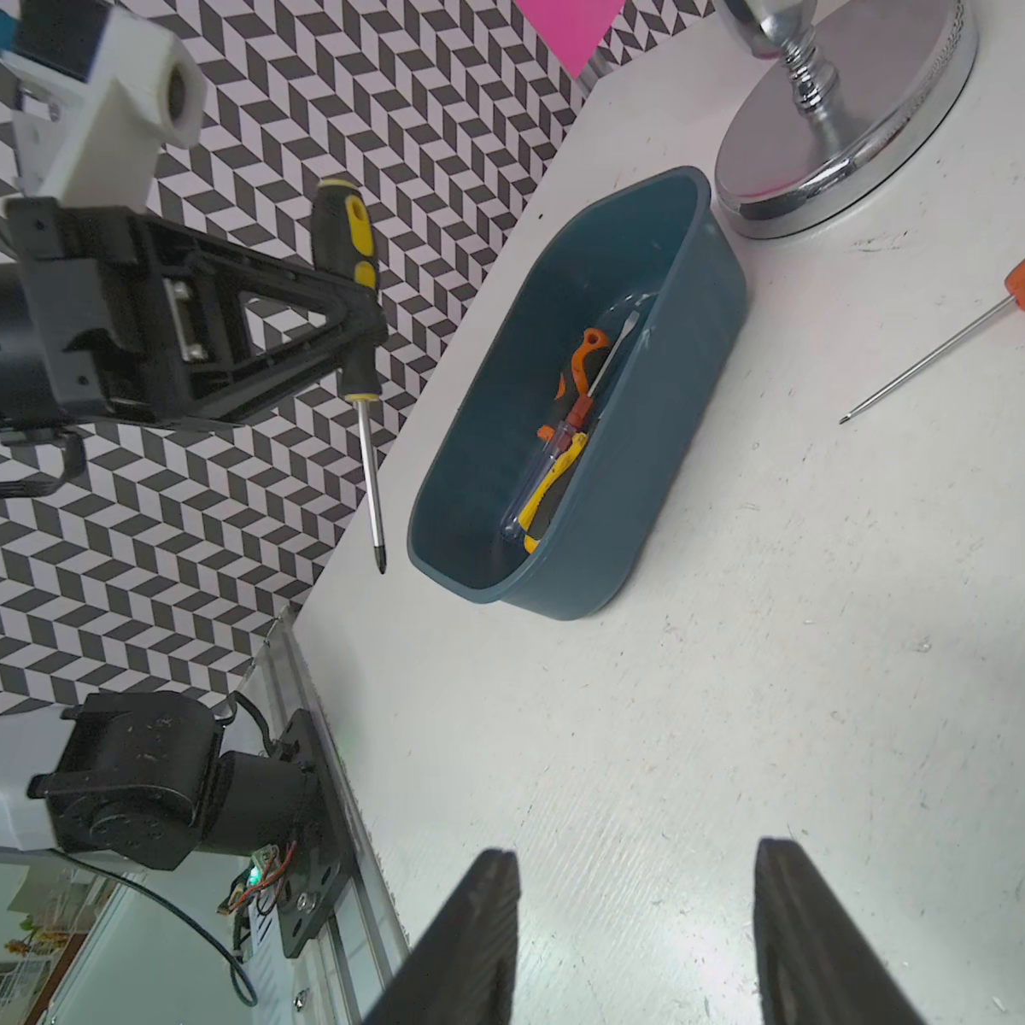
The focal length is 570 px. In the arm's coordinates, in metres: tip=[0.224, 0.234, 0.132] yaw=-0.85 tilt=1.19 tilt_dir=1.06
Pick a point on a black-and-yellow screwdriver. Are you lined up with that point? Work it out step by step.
Black-and-yellow screwdriver: pixel (342, 231)
Where the gripper would land, going straight down: (600, 859)
Offset right in the image ≈ -0.108 m
Offset up in the image ≈ 0.233 m
Image right, in the arm's axes = (cos(yaw), sin(yaw)) = (cos(-0.85), sin(-0.85)) = (0.660, -0.751)
Image up, in the arm's axes = (-sin(yaw), cos(yaw)) = (0.751, 0.660)
Move = offset right · image right + offset up · image up = -0.108 · (0.660, -0.751) + 0.233 · (0.751, 0.660) = (0.104, 0.235) m
Goal = tip + move = (0.224, 0.234) + (0.104, 0.235) = (0.328, 0.469) m
Length of the move = √(0.104² + 0.235²) = 0.257 m
Lined up (within 0.02 m)? 0.257 ≥ 0.02, so no
